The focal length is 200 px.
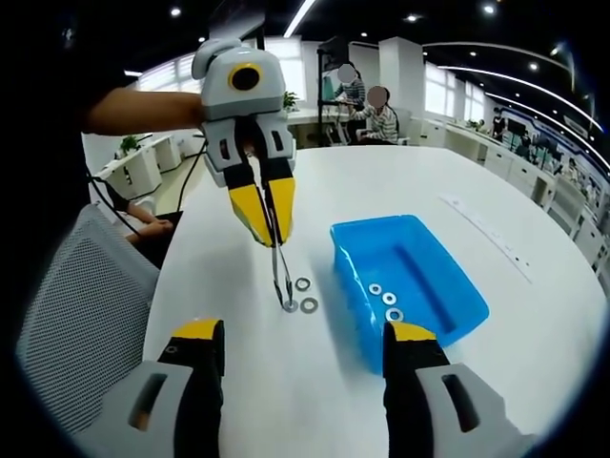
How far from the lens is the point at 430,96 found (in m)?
3.257

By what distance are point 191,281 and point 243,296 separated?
0.283 ft

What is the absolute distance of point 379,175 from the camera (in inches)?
19.38

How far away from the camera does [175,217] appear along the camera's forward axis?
74.0cm

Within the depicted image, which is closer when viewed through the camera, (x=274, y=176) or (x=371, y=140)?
(x=274, y=176)

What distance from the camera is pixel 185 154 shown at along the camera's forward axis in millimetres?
3606

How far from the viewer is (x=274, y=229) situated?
0.479ft

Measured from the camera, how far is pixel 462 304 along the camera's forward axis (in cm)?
15.3

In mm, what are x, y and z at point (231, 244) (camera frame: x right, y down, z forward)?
(-117, 18, 296)

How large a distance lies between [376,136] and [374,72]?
2904 millimetres

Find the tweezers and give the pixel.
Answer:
[289,285]

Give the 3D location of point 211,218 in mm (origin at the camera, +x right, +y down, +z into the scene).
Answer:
(-187, -29, 363)

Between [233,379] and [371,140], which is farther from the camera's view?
[371,140]

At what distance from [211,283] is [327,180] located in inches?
13.66

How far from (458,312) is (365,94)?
2.334 metres

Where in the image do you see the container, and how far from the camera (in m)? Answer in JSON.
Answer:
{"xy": [418, 257], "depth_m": 0.234}

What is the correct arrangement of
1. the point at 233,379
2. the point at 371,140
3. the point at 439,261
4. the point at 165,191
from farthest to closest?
the point at 165,191 > the point at 371,140 > the point at 439,261 > the point at 233,379

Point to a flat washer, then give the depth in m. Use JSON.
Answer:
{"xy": [291, 306], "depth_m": 0.209}

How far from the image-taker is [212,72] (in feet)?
0.376

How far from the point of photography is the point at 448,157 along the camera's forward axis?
703mm
